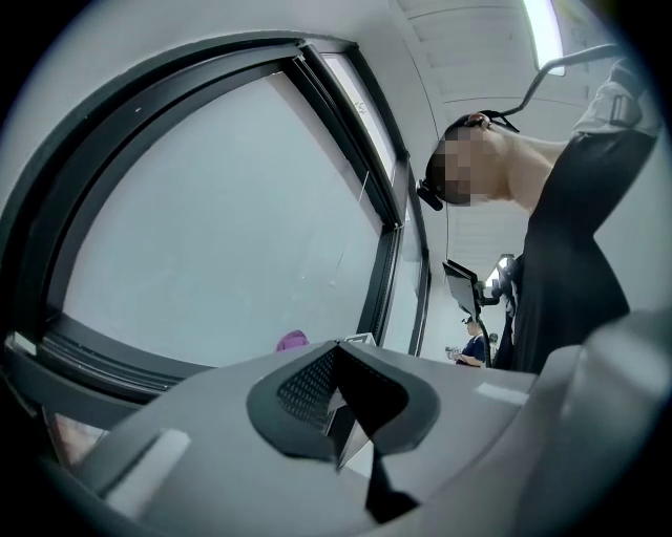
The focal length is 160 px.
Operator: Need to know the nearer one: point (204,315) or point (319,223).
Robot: I'd say point (204,315).
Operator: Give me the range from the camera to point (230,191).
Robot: 256 mm, roughly.
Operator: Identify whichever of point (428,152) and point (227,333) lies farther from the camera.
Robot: Point (428,152) is further.
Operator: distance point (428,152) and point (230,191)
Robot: 1648 mm or so.
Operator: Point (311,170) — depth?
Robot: The depth is 419 mm.
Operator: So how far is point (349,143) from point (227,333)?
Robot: 645 mm
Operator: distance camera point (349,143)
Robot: Roughly 456 mm.
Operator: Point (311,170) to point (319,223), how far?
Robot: roughly 163 mm
